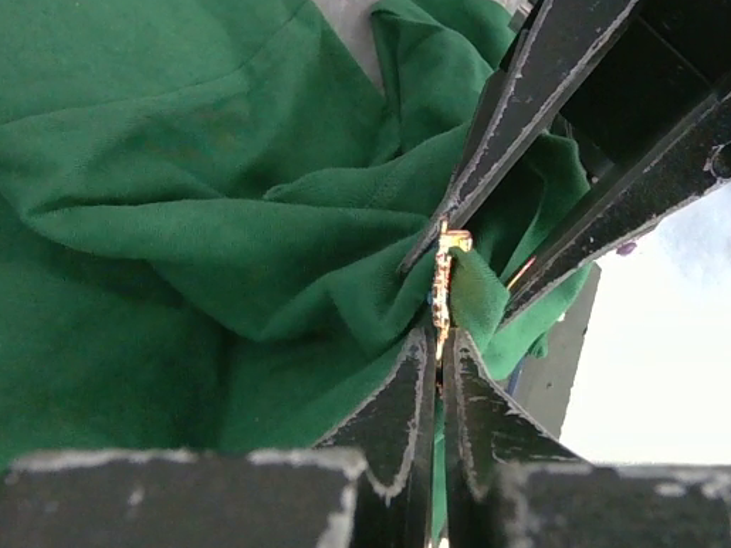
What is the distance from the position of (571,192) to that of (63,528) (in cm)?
16.5

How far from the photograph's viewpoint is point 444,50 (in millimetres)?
311

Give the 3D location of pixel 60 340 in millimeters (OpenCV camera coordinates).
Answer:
(-95, 21, 207)

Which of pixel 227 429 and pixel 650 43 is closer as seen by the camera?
pixel 650 43

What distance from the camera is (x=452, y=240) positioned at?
0.140 meters

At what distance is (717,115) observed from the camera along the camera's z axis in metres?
0.124

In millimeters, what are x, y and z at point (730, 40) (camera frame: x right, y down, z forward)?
(86, -55, 133)

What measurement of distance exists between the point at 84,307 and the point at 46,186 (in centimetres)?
4.8

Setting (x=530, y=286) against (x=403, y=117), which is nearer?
(x=530, y=286)

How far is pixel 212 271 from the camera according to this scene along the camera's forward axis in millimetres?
203

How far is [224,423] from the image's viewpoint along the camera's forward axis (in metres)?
0.224

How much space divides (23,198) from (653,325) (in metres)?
0.436

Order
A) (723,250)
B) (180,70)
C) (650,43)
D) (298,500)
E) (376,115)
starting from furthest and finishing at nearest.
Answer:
(723,250) > (376,115) > (180,70) > (650,43) > (298,500)

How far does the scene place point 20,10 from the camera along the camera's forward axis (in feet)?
0.645

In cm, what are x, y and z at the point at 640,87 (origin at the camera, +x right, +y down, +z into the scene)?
(7.6, -5.2, 16.0)

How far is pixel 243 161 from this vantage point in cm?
25.0

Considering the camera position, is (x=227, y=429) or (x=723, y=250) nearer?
(x=227, y=429)

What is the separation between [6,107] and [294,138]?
11.3 centimetres

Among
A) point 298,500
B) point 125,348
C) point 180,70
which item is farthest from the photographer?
point 180,70

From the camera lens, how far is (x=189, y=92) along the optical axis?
0.782ft

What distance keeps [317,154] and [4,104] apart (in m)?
0.124

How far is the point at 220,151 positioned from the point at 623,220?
0.157m

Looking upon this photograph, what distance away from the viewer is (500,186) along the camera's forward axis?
0.172 m
